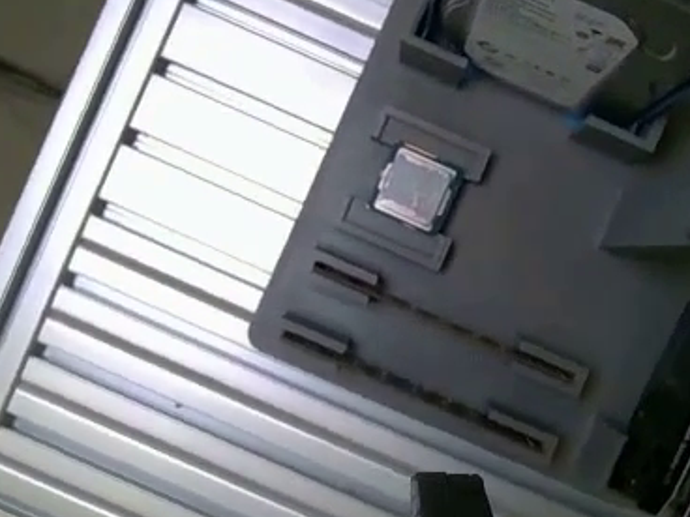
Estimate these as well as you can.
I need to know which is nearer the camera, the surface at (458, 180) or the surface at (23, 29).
The surface at (458, 180).
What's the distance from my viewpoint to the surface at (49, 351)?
39.1 cm.
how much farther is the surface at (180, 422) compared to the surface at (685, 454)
9.2 cm.
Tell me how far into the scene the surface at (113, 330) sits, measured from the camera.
38.5 cm.
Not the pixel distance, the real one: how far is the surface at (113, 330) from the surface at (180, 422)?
5.8 cm.
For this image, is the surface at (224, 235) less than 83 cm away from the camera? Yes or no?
Yes.
